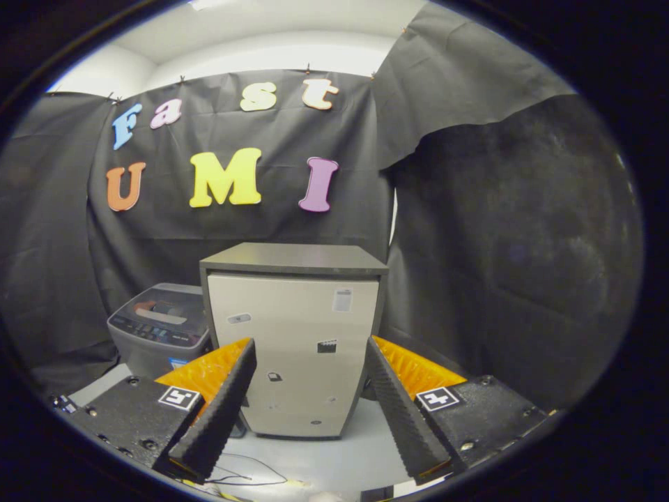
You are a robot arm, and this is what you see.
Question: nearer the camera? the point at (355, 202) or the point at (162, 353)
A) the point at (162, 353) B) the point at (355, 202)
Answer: A)

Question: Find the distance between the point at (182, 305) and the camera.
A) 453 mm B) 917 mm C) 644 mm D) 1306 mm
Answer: C)

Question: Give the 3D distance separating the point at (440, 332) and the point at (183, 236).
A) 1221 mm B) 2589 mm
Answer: A)

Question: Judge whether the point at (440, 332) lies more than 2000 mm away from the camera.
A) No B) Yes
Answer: A)

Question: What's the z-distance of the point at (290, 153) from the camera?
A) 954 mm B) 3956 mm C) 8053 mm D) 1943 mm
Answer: A)

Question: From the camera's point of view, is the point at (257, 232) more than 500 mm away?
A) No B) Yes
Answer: B)

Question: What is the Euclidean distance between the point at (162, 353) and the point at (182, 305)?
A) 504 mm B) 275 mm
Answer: B)

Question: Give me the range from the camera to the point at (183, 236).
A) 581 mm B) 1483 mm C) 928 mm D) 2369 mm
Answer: C)

